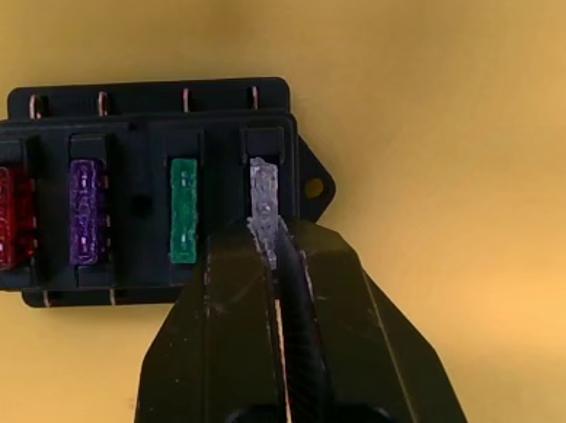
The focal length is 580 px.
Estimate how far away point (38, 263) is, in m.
0.122
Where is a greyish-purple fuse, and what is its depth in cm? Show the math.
Pixel: (88, 176)
Edges: (86, 158), (88, 265)
Apparent span = √((88 - 86)² + (265 - 158)²) = 107 px
Actual span ≈ 2.1 cm
Distance from the camera = focal length × actual span / apparent span = 580 × 2.1 / 107 = 11.4 cm
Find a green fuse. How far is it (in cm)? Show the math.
Pixel: (184, 169)
Edges: (184, 159), (184, 263)
Apparent span = 263 - 159 = 104 px
Actual span ≈ 2.0 cm
Distance from the camera = focal length × actual span / apparent span = 580 × 2.0 / 104 = 11.2 cm
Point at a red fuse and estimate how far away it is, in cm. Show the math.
Pixel: (9, 188)
Edges: (8, 167), (12, 268)
Apparent span = √((12 - 8)² + (268 - 167)²) = 101 px
Actual span ≈ 2.1 cm
Distance from the camera = focal length × actual span / apparent span = 580 × 2.1 / 101 = 12.1 cm
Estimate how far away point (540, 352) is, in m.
0.132
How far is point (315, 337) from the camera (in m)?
0.066
